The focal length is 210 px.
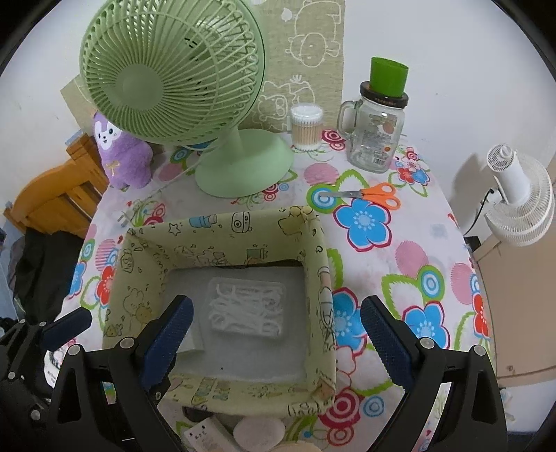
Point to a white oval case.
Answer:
[258,430]

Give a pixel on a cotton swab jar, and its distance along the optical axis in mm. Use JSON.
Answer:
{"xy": [305, 126], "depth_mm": 320}

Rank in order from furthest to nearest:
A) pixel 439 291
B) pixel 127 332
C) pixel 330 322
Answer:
pixel 439 291
pixel 127 332
pixel 330 322

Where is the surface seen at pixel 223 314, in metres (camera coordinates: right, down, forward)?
(-0.055, 0.079, 0.208)

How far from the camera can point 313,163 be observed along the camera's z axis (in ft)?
1.135

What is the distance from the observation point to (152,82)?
121 mm

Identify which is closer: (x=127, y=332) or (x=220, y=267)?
(x=127, y=332)

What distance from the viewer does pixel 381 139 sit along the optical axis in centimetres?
26.3

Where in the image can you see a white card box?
(204, 434)

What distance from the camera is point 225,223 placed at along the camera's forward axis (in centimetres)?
18.2

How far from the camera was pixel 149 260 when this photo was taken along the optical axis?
0.695ft

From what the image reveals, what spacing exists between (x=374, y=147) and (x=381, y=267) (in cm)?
17.8

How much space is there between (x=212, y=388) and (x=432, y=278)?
0.929 ft

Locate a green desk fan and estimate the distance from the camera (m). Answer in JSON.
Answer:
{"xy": [195, 90], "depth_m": 0.139}

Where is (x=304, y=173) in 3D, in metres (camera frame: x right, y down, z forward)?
(0.046, -0.104, 0.335)

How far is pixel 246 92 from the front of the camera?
16.4 cm

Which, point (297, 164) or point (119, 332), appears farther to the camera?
point (297, 164)

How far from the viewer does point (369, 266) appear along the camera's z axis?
0.247 meters

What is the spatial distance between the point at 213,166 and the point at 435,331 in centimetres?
41.0

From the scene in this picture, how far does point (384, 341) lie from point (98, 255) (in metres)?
0.443

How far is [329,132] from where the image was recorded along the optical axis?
393mm

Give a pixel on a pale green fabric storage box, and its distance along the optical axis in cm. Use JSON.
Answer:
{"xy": [319, 257], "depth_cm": 15.5}

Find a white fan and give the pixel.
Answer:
(517, 198)
